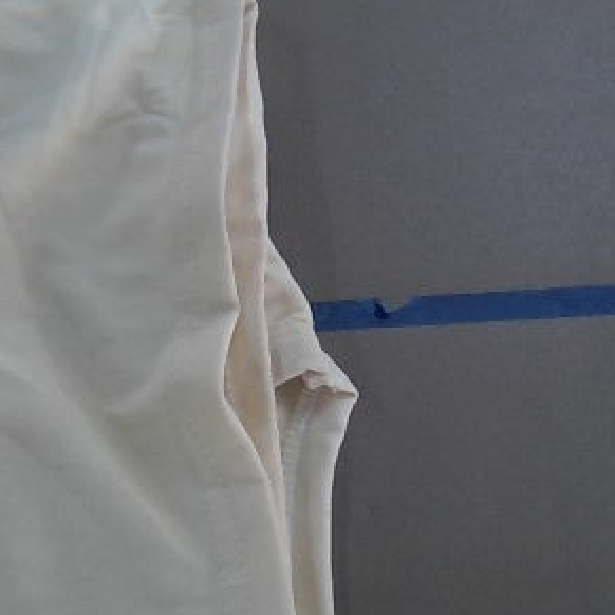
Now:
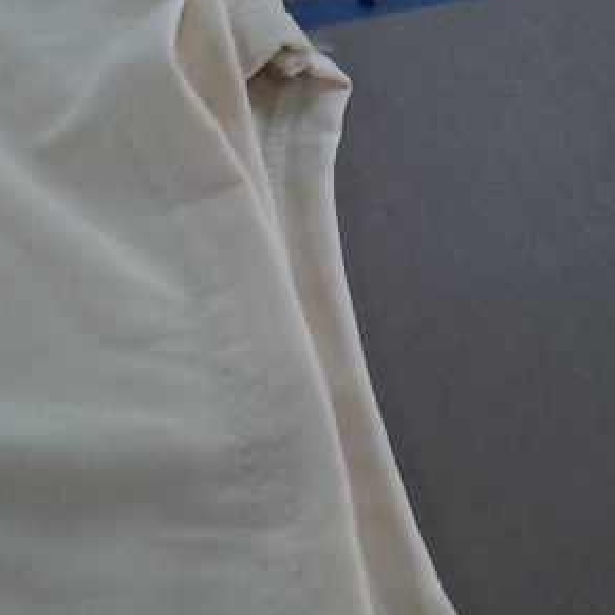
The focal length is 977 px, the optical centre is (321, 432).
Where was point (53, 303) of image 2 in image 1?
[109, 561]
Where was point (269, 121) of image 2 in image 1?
[290, 416]
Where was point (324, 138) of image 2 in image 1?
[331, 438]
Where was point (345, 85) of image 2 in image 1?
[353, 395]
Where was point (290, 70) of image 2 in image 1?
[311, 385]
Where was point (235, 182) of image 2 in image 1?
[256, 481]
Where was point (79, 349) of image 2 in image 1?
[124, 602]
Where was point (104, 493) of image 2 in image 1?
out of view
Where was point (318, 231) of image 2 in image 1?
[315, 521]
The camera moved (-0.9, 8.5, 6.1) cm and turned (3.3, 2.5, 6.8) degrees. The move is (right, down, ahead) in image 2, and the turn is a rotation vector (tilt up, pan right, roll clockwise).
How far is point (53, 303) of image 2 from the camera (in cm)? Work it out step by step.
In image 1: (109, 561)
Lens distortion: small
With the camera's turn undone = (109, 561) rotated by (-3.3, -2.5, -6.8) degrees = (82, 648)
Shift in y = 648 - 303 = 345 px
Pixels from centre = 648 - 432 = 216 px
Depth = (focal length * move down - pixels from centre * move ahead) / shift = (977 * 8.5 - 216 * 6.1) / 345 = (8304.5 - 1317.6) / 345 = 6986.9 / 345 = 20.3 cm
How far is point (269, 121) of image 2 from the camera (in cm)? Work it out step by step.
In image 1: (290, 416)
Lens distortion: small
With the camera's turn undone = (290, 416) rotated by (-3.3, -2.5, -6.8) degrees = (249, 479)
Shift in y = 479 - 121 = 358 px
Pixels from centre = 479 - 432 = 47 px
Depth = (focal length * move down - pixels from centre * move ahead) / shift = (977 * 8.5 - 47 * 6.1) / 358 = (8304.5 - 286.7) / 358 = 8017.8 / 358 = 22.4 cm
